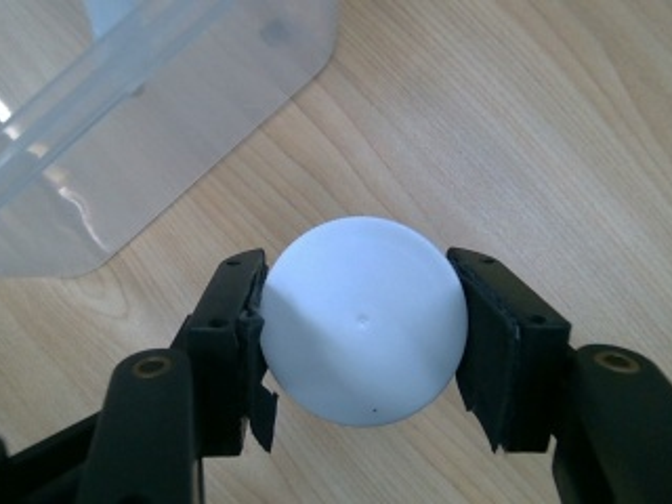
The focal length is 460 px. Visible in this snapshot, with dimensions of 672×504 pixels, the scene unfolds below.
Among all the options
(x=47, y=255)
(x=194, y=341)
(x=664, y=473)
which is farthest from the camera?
(x=47, y=255)

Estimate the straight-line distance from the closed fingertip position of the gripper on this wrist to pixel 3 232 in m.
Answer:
0.100

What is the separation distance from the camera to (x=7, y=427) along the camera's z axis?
0.604 ft

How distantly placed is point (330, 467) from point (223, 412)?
0.430 feet

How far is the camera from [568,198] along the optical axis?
0.200 metres

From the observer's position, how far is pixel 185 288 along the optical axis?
0.191m

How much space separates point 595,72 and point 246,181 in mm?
162

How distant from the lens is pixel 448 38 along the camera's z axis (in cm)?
20.5

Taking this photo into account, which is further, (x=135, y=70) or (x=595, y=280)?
(x=595, y=280)

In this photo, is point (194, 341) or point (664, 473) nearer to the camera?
point (664, 473)

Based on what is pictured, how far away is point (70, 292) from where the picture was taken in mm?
190

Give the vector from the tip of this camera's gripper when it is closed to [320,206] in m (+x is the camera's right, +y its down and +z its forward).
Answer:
(-0.011, -0.026, 0.084)

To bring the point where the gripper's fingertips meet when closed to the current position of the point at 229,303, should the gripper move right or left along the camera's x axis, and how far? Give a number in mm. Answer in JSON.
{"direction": "left", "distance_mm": 23}

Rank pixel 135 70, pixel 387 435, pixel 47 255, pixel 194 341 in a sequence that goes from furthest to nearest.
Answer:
pixel 387 435 → pixel 47 255 → pixel 135 70 → pixel 194 341

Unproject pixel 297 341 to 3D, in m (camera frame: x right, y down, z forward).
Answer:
(-0.007, 0.016, 0.084)

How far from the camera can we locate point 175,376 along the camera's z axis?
2.53 inches

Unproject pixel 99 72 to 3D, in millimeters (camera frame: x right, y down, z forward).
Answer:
(-53, -40, 99)

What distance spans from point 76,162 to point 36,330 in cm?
10.1

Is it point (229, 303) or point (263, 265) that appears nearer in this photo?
point (229, 303)

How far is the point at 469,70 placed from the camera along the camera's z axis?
0.669 ft

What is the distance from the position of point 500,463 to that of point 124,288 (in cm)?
17.3

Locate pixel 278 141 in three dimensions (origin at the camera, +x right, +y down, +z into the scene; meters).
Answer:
(-0.025, -0.048, 0.198)

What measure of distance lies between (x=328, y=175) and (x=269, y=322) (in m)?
0.123

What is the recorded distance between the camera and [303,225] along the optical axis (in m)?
0.195

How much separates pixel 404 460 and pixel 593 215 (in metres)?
0.132

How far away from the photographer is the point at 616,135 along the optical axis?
20.4 centimetres

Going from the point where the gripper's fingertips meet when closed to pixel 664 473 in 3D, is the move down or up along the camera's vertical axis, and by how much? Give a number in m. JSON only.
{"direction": "down", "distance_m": 0.017}
